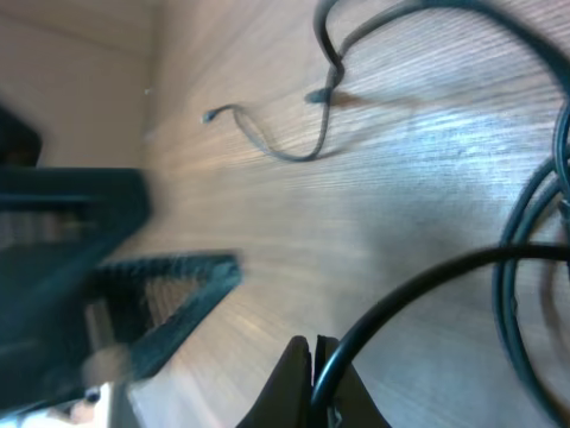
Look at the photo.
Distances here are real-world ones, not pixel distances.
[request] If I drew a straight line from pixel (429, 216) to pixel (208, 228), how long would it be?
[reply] 300 mm
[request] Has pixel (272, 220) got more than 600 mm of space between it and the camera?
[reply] No
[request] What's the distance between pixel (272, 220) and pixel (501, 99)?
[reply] 193 mm
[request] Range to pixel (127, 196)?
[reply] 103 mm
